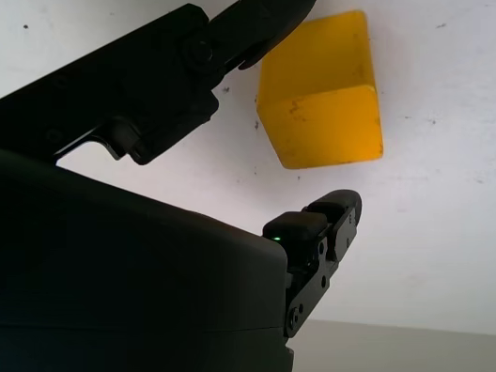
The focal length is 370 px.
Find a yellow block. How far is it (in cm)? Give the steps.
Location: (322, 102)
Opposite edges: (257, 101), (375, 83)
Apparent span = √((375 − 257)² + (101 − 83)²) = 119 px
Real span ≈ 4.6 cm
Distance = focal length × real span / apparent span = 370 × 4.6 / 119 = 14.3 cm
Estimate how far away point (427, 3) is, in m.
0.156
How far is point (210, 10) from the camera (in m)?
0.168
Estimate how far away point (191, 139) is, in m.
0.246
